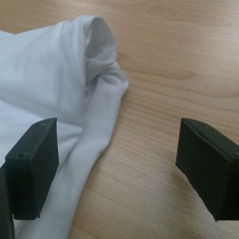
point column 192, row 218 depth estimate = 0.104m.
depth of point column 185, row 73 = 0.147m.
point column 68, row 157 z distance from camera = 0.101m.
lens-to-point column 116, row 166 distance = 0.118m.
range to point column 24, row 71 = 0.114m.
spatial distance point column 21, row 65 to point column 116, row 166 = 0.078m.
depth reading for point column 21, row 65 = 0.118m.
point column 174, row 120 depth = 0.130m.
